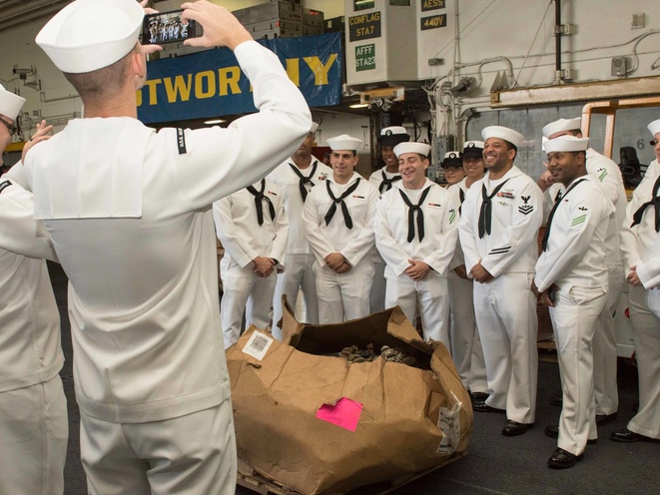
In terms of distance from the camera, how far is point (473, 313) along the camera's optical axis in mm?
5942

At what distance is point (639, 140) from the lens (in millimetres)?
8096

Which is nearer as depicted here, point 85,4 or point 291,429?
point 85,4

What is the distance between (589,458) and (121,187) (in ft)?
11.5

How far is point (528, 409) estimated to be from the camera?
478 cm

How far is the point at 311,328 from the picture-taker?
4.53m

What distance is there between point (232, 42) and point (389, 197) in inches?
162

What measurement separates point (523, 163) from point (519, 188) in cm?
439

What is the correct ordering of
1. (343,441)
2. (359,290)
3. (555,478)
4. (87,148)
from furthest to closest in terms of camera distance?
(359,290) → (555,478) → (343,441) → (87,148)

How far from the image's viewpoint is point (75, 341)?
6.18ft

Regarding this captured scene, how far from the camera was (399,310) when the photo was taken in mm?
4432

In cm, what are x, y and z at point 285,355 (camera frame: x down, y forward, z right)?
(54, 388, -22)

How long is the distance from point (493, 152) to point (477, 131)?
5.14 m

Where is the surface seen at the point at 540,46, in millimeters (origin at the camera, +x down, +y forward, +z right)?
(-2406, 9527, 2520)

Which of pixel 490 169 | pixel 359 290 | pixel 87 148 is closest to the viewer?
pixel 87 148

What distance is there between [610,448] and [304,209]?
2.91m

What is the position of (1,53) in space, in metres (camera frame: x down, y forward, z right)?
(-4.88, 19.66, -8.26)

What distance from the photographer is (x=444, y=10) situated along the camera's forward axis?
408 inches

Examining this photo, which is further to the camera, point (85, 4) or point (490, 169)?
point (490, 169)

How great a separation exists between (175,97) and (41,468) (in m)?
11.5

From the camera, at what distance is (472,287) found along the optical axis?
580cm

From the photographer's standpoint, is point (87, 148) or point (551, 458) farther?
point (551, 458)

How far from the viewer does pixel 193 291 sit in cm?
175
